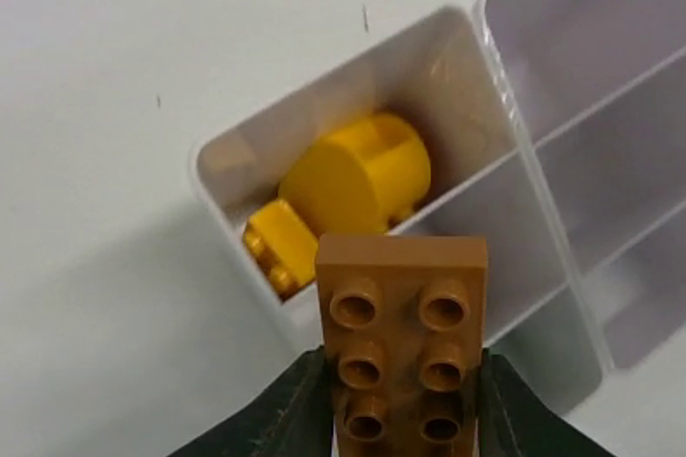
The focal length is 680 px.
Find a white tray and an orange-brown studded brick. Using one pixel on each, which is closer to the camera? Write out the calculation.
White tray: pixel (617, 145), depth ≈ 33.8 cm
Orange-brown studded brick: pixel (402, 298), depth ≈ 13.0 cm
Compare the depths: 13.0 < 33.8
Answer: orange-brown studded brick
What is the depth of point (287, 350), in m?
0.309
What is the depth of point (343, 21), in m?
0.331
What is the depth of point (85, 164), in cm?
29.4
